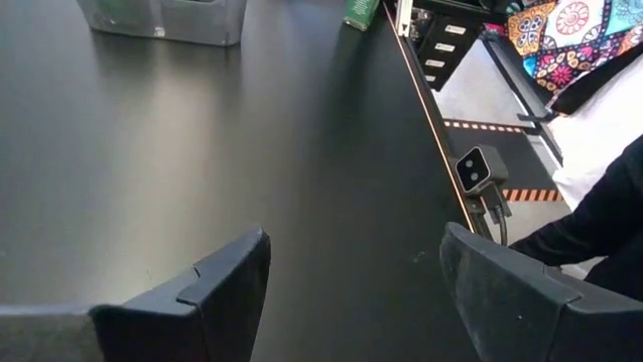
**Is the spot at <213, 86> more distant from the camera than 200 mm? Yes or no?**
Yes.

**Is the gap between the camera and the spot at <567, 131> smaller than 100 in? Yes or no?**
Yes.

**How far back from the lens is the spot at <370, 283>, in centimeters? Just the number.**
30.3

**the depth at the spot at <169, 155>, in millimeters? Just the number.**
329

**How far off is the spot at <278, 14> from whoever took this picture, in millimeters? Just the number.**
525

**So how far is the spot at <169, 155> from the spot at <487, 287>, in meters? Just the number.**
0.321

